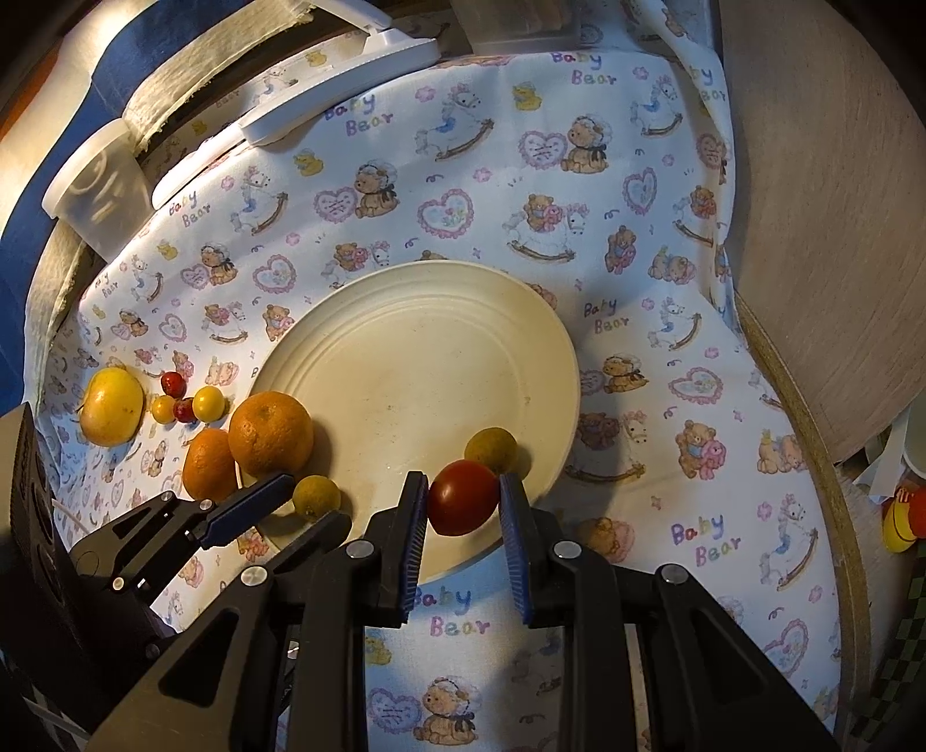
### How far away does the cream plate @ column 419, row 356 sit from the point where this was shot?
8.1 inches

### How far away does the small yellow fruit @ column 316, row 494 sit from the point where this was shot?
6.0 inches

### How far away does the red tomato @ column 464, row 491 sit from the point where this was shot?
4.5 inches

